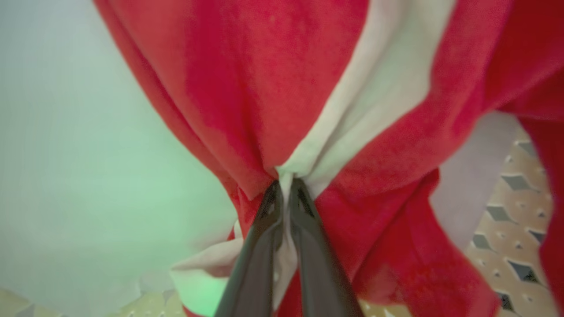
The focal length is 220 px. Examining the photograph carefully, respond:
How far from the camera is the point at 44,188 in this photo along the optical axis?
0.106 metres

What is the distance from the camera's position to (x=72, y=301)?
166 mm
